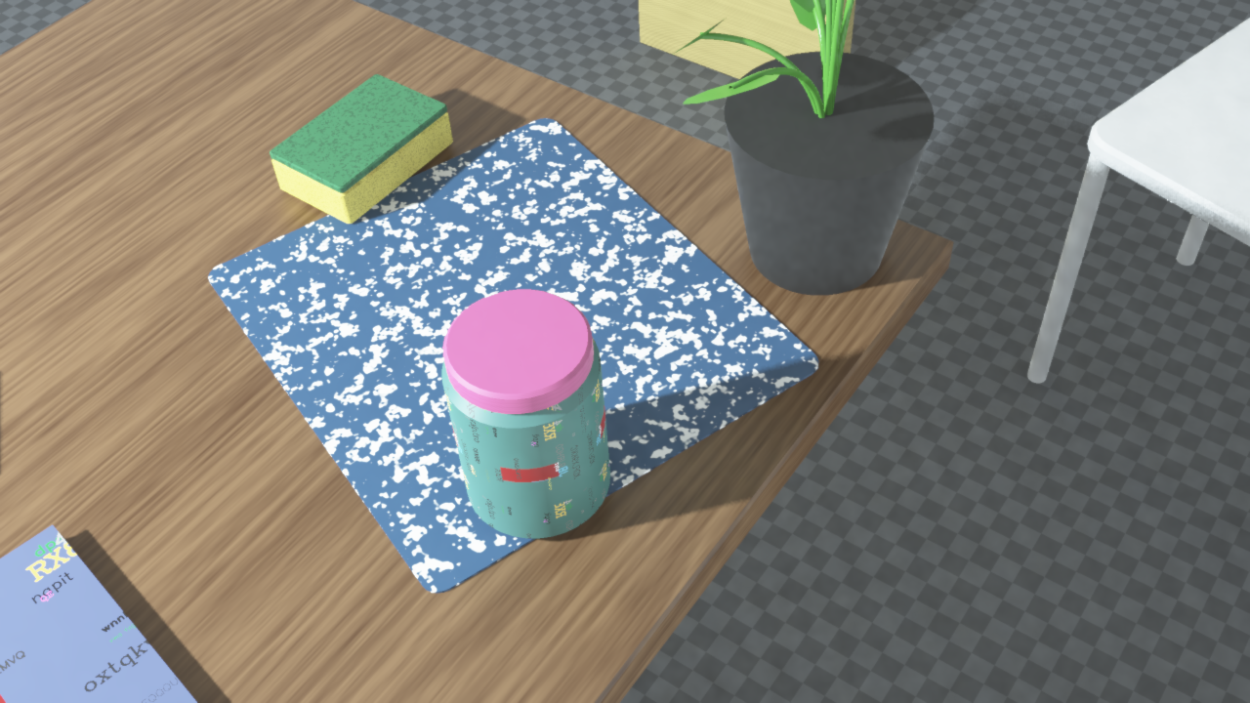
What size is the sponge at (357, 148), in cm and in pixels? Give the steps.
Actual span ~ 11.8 cm
Edge pixels: (298, 197), (425, 95)
Span in pixels = sqrt((425 - 298)**2 + (197 - 95)**2) = 163 px
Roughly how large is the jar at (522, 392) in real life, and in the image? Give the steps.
Actual span ~ 13.7 cm
Edge pixels: (514, 290), (535, 537)
Span in pixels = sqrt((535 - 514)**2 + (537 - 290)**2) = 248 px
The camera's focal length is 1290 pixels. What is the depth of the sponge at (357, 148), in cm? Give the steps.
Depth = focal length * actual span / span in pixels = 1290 * 11.8 / 163 = 93.4 cm
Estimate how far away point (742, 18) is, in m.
2.389
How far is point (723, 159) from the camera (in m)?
0.933
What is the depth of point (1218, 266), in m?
2.106
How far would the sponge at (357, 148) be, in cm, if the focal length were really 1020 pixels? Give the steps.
Depth = focal length * actual span / span in pixels = 1020 * 11.8 / 163 = 73.8 cm
